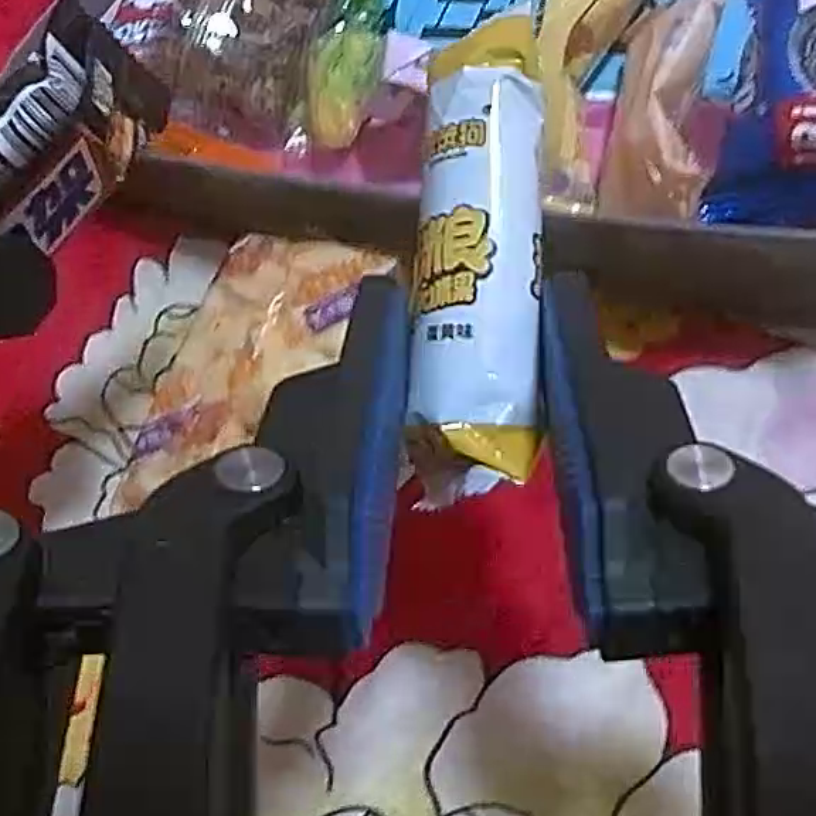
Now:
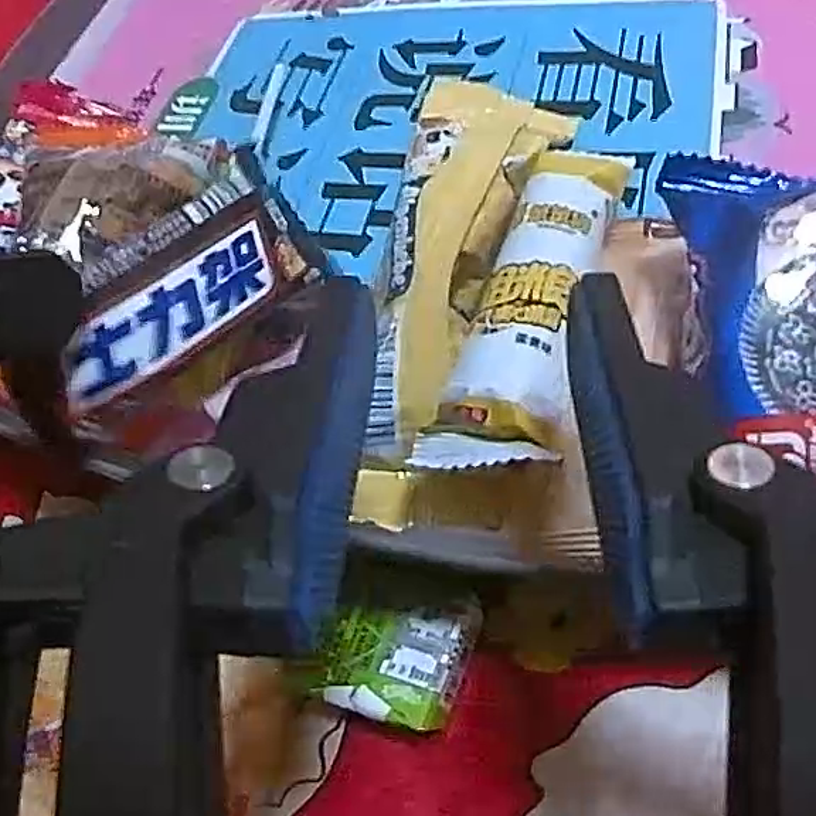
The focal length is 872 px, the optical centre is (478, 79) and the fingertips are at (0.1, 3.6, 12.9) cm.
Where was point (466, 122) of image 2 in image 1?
out of view
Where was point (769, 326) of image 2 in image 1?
[809, 38]
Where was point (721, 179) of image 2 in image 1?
out of view
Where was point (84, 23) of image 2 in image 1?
out of view
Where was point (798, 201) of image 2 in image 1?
out of view
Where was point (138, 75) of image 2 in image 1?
out of view
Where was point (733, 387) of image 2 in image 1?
[779, 77]
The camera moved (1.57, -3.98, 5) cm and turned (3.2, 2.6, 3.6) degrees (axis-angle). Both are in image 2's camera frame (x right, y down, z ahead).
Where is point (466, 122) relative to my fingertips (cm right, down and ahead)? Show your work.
Same point in image 1: out of view, so can't triangulate
Depth by eye ≈ 21.1 cm
Right of the camera = (x - centre x) × depth / focal length = (466 - 478) × 21.1 / 872 = -0.3 cm
Down from the camera = (y - centre y) × depth / focal length = (122 - 79) × 21.1 / 872 = 1.0 cm
From the fingertips = (right, down, depth) - fingertips = (-0.3, 1.0, 21.1) - (0.1, 3.6, 12.9) = (-0.4, -2.6, 8.2) cm
Between the fingers? no
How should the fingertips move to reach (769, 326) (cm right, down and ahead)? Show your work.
Same point in image 1: (809, 38)
Lens distortion: too large to triangulate
Depth by eye ≈ 12.2 cm
Right of the camera ≈ 4.4 cm
Down from the camera ≈ 3.7 cm
From the fingertips = (right, down, depth) - fingertips = (4.4, 3.7, 12.2) - (0.1, 3.6, 12.9) = (4.3, 0.1, -0.7) cm
Between the fingers? maybe
